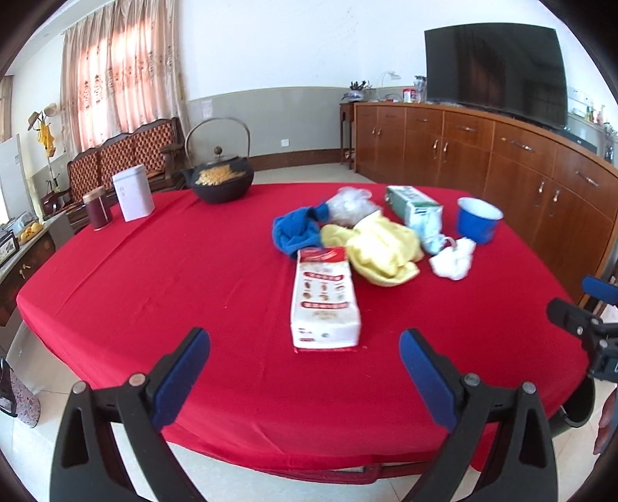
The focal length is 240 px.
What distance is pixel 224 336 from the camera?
0.659 ft

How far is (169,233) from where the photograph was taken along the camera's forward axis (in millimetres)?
387

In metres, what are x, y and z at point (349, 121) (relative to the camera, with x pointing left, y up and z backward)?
(-0.502, 1.506, -2.143)

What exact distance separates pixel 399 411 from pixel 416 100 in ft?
7.190

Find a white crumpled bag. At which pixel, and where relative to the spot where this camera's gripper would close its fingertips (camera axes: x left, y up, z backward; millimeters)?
[452,261], offset (-172, 38, -101)

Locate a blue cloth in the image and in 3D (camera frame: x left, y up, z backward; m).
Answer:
(296, 232), at (0.007, 0.037, -0.276)

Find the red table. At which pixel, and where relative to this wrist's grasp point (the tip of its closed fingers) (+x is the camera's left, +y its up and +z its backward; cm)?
(155, 270), offset (21.0, 2.5, -16.1)

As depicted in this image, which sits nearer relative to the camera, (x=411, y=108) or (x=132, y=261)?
(x=132, y=261)

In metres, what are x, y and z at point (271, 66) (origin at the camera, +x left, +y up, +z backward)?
(0.329, 2.120, -1.871)

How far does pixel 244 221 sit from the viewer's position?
403 mm

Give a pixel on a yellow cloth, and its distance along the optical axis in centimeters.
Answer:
(382, 249), 22.7 centimeters

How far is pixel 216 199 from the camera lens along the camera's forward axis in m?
0.468

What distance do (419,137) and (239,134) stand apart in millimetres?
1845

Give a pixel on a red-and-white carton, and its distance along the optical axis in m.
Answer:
(323, 299), 0.188 m

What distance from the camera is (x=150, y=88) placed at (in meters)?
1.606

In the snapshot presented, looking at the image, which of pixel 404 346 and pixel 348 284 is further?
pixel 348 284

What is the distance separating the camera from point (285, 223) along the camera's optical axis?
285 millimetres

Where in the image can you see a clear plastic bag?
(352, 207)

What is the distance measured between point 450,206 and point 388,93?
2.143 meters

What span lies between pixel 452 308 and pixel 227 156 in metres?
0.499

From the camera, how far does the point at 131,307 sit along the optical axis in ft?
0.756

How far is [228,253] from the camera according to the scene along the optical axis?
12.53 inches

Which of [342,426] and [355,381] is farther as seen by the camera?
[355,381]
